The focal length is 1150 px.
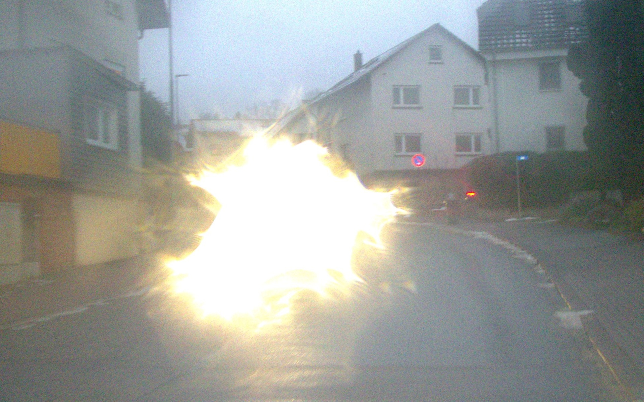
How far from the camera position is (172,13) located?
38298mm

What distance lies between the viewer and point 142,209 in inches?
1050

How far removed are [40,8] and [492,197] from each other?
2111cm

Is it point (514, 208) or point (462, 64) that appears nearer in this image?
point (514, 208)

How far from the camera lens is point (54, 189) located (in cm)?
2125

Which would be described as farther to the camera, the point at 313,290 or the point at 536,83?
the point at 536,83

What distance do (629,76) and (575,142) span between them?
21.0m

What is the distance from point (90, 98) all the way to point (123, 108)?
2.33 meters

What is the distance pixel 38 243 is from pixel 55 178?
334cm

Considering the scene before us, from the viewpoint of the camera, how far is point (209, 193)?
39.7 m

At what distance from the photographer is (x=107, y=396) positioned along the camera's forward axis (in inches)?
341

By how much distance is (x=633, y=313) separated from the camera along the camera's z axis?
1260cm

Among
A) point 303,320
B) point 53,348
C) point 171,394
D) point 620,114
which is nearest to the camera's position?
point 171,394

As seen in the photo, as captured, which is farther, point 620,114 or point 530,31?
point 530,31

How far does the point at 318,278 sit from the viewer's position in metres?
19.2

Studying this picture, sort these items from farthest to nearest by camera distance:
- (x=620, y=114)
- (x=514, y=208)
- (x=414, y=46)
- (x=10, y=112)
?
(x=414, y=46), (x=514, y=208), (x=620, y=114), (x=10, y=112)

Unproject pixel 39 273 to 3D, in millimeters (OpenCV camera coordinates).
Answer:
(-4792, 1309, 19670)

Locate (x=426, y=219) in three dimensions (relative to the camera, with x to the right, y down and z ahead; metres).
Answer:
(4.99, 1.04, 54.02)

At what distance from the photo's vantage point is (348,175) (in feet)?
231

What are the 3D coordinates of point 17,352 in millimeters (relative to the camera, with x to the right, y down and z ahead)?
(-2935, 1505, 11141)

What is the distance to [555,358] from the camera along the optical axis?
9.82m

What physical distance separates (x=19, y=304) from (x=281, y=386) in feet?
26.8

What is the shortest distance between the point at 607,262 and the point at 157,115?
2268 centimetres
